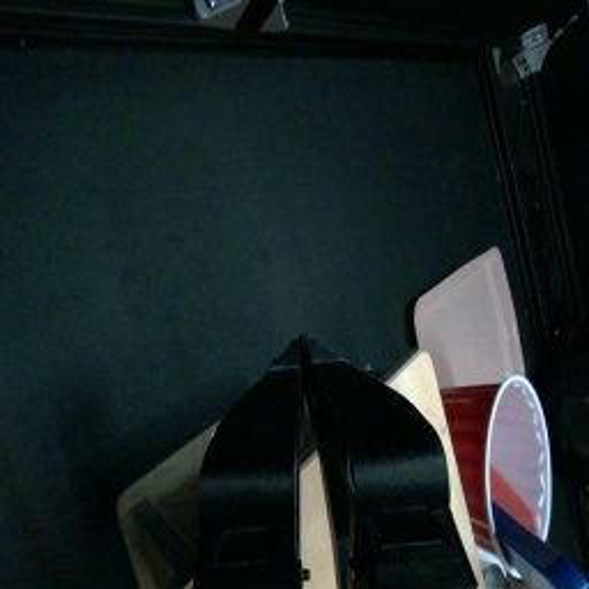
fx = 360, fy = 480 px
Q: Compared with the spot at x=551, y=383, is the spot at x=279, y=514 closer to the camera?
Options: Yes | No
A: Yes
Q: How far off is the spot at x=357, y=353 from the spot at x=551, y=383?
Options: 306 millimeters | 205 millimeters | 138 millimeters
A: 306 millimeters
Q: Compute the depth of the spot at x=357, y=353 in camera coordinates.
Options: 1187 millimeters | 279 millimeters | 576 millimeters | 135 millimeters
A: 279 millimeters
